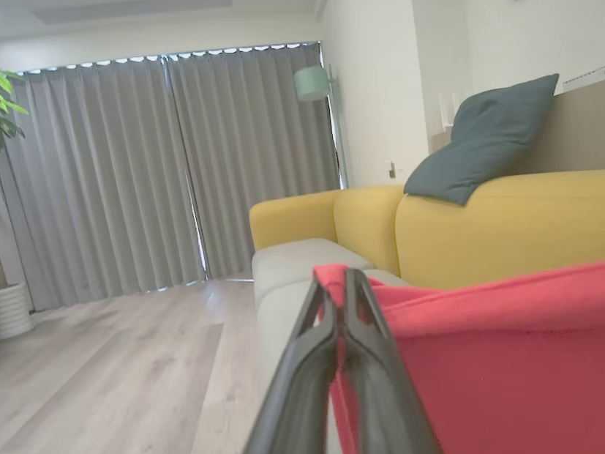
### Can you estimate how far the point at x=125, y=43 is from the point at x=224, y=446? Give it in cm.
347.5 cm.

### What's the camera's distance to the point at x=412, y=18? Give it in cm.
168.3 cm.

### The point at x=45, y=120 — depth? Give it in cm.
331.1 cm.

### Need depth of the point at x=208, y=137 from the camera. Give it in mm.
3493 mm.

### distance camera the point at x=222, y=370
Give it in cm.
160.1 cm.

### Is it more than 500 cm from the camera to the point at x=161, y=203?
No.

